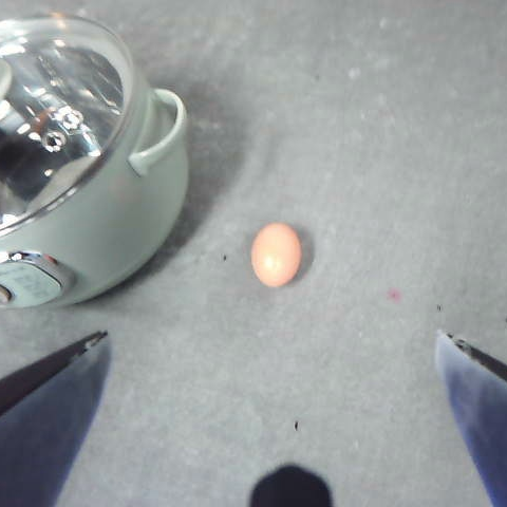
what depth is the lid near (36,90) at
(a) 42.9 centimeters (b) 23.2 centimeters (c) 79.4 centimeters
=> (a)
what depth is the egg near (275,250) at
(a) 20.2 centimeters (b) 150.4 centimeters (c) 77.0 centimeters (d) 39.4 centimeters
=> (d)
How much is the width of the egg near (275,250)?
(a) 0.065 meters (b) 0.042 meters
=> (b)
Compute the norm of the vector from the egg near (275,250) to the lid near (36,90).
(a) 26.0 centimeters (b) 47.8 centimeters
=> (a)
